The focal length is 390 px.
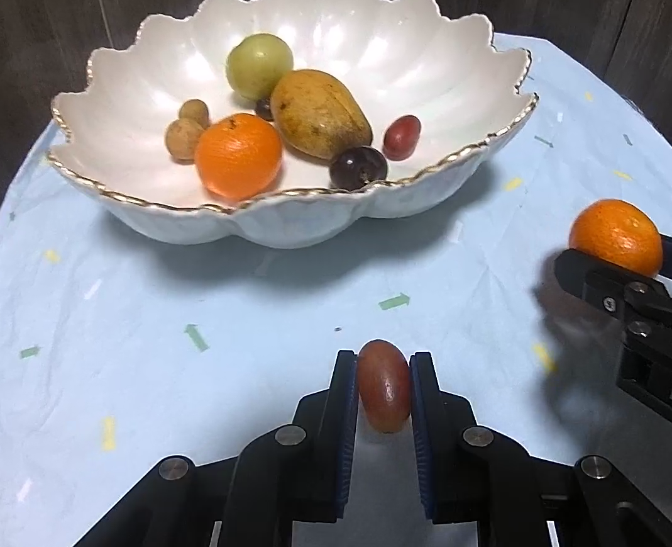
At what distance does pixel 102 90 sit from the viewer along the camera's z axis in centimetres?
19.9

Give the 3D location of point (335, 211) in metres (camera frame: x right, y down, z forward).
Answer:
(0.000, -0.020, 0.125)

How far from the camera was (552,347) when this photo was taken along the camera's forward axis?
15.1cm

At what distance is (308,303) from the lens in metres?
0.170

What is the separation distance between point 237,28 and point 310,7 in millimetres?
65

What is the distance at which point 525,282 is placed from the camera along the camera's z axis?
6.72 inches

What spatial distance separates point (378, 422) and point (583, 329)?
11.4 centimetres

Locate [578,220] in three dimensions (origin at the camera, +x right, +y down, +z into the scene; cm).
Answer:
(10.2, -2.2, 14.0)

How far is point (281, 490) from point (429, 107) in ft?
0.793

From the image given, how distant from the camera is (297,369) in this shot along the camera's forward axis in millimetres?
153

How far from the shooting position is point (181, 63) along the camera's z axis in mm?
253

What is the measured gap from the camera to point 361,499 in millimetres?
122

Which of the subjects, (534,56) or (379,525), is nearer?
(379,525)

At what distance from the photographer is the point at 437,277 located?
175 mm

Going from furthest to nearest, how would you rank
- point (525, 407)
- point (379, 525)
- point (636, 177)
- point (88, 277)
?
point (636, 177) > point (88, 277) > point (525, 407) > point (379, 525)

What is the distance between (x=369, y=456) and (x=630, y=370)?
0.094m

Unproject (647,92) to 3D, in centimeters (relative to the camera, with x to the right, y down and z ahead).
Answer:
(35.4, -21.2, 30.3)

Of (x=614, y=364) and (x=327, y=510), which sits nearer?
(x=327, y=510)

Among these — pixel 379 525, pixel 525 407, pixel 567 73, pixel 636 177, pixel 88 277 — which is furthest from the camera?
pixel 567 73

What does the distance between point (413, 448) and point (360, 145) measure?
15.1 centimetres

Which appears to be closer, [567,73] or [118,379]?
[118,379]

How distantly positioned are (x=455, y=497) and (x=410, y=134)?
0.626 feet

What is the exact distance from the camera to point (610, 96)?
27.0cm
